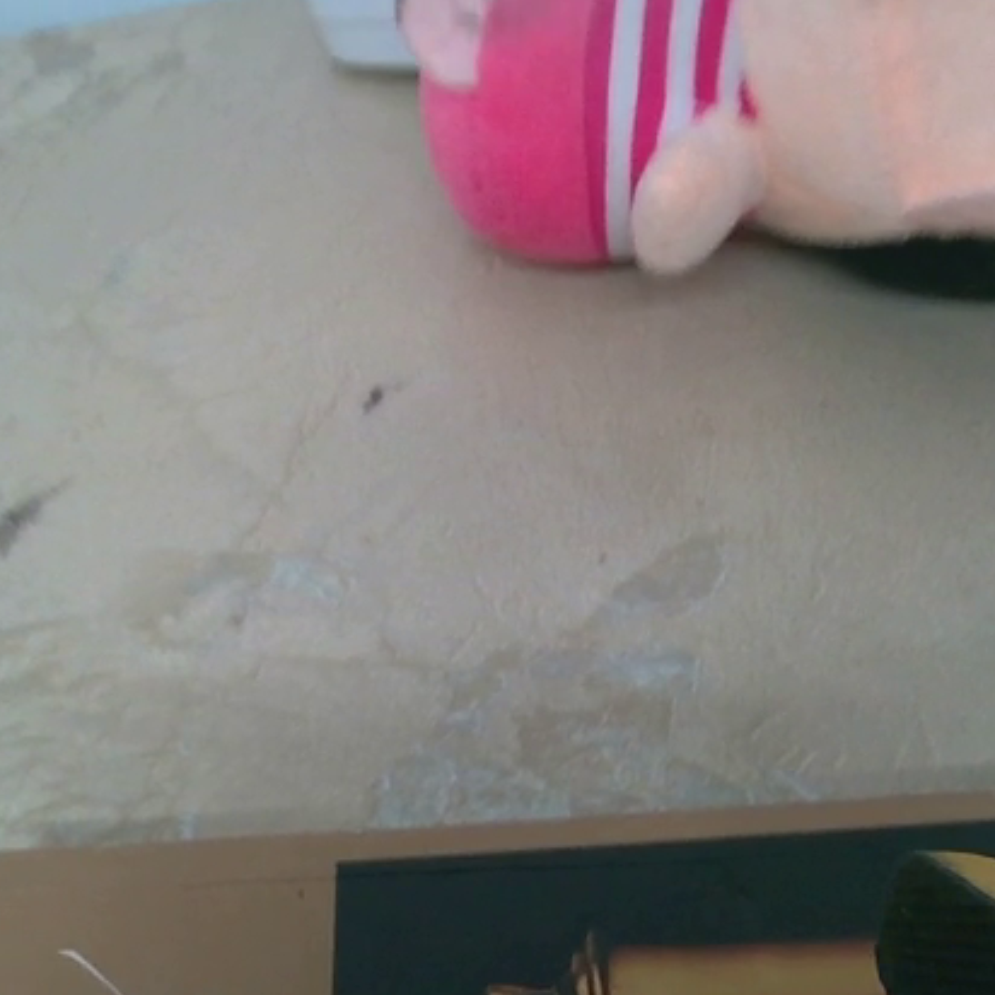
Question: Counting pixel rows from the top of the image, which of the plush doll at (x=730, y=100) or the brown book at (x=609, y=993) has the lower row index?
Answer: the plush doll

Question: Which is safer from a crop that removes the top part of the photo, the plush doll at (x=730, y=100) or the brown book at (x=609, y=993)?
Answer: the brown book

